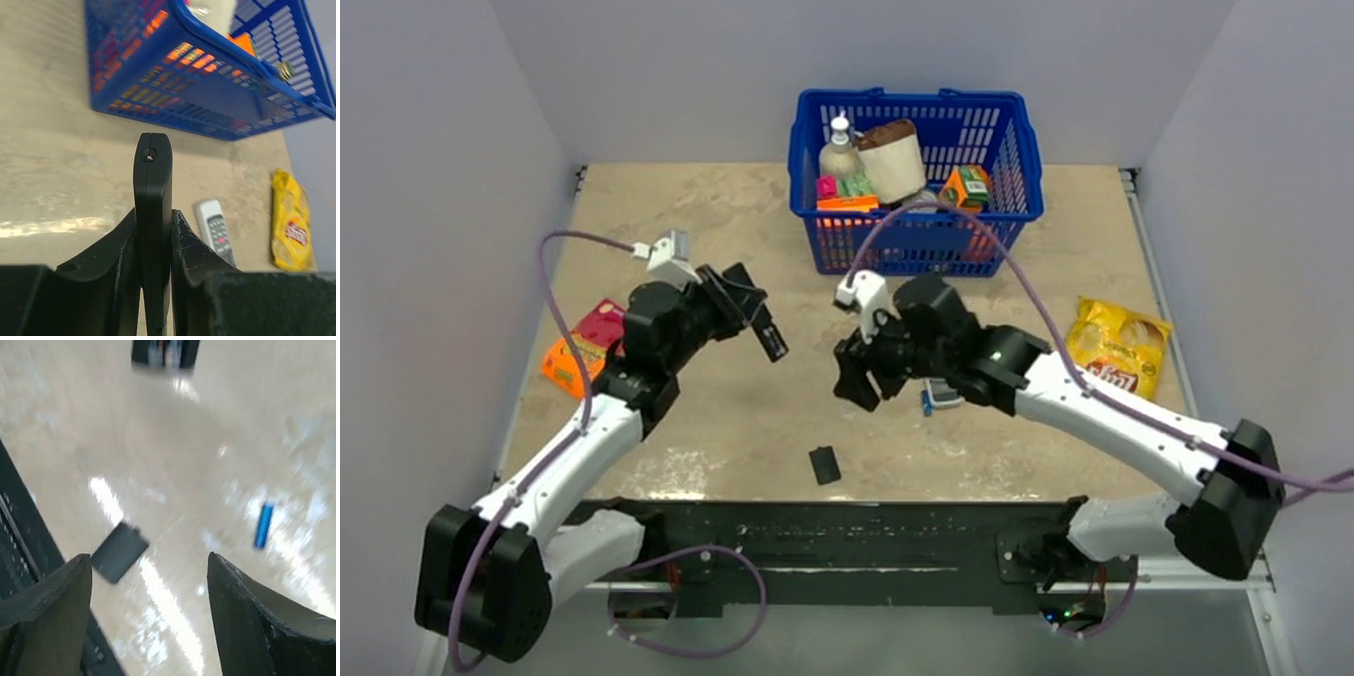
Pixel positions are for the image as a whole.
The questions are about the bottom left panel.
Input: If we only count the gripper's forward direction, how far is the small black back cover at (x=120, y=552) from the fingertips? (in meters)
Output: 0.108
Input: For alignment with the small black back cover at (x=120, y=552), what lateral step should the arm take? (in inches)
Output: left 1.2
